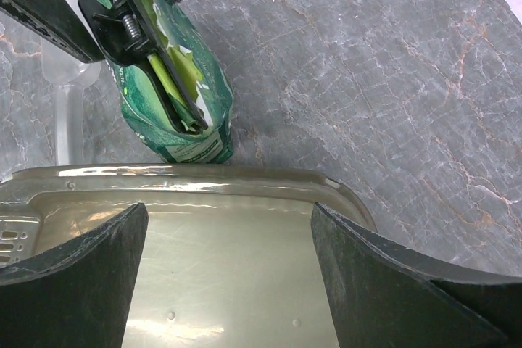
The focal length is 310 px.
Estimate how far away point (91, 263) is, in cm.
9.1
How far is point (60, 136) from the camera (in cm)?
32.2
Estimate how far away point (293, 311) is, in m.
0.29
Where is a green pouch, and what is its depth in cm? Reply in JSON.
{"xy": [140, 101], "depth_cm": 19.9}
